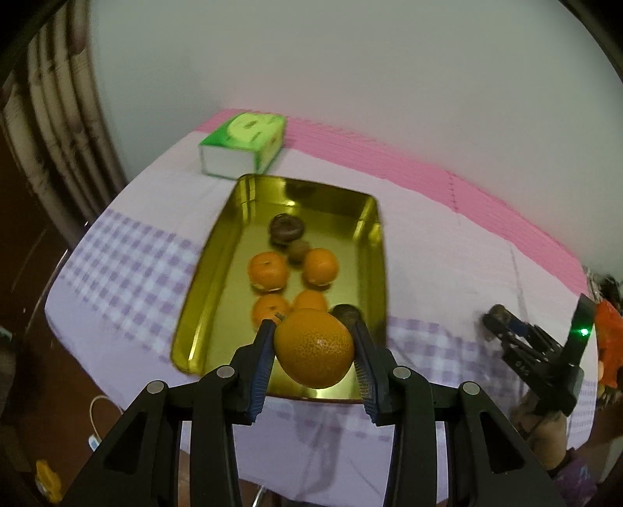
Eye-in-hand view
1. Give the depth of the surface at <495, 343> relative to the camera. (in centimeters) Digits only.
25.3
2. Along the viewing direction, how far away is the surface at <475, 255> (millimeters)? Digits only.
335
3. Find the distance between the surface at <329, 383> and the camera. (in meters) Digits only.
0.103
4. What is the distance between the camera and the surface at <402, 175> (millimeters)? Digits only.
415
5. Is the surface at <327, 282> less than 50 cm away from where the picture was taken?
yes
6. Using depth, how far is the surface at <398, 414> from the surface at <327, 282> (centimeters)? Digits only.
18.8
